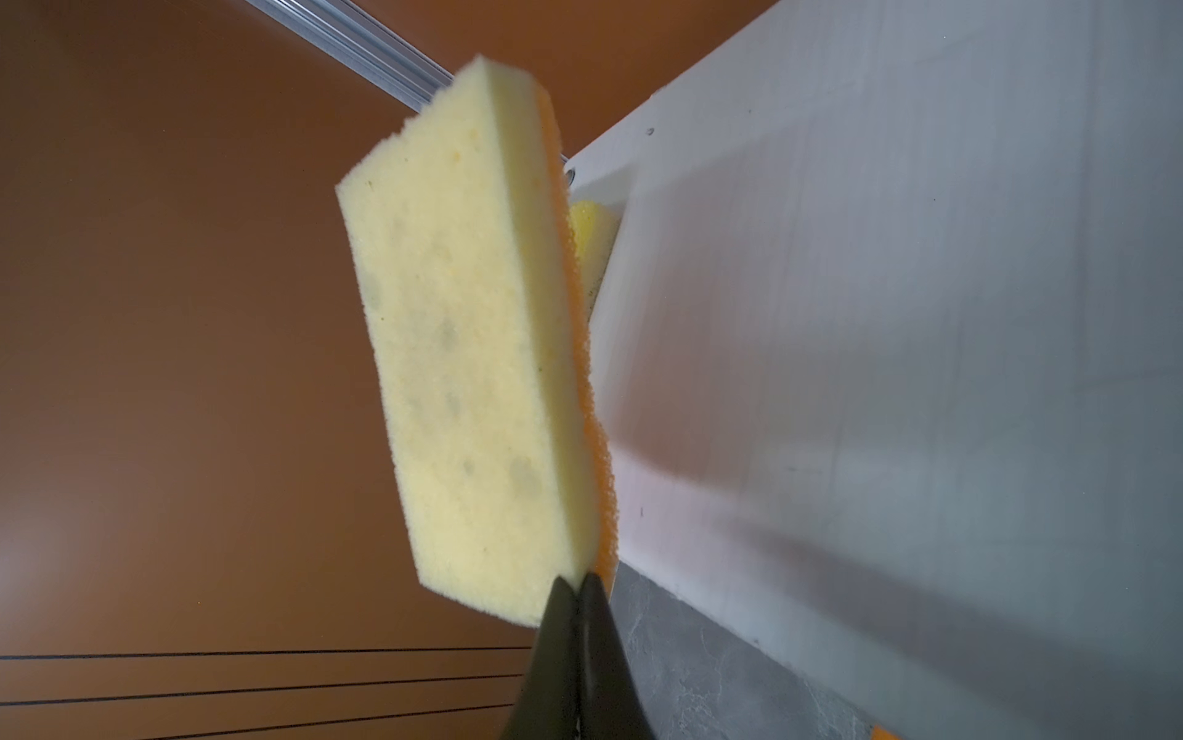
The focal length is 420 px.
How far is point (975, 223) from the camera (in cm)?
8.6
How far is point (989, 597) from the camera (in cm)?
6.9
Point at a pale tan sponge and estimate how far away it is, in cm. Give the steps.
Position in the image: (453, 198)
Opposite edges: (437, 95), (519, 622)
Apparent size = sqrt((519 - 437)^2 + (622 - 95)^2) = 533 px
Real size: about 11.4 cm
Distance from the camera = focal length * real size / apparent size = 420 * 11.4 / 533 = 9.0 cm
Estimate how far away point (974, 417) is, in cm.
7.7
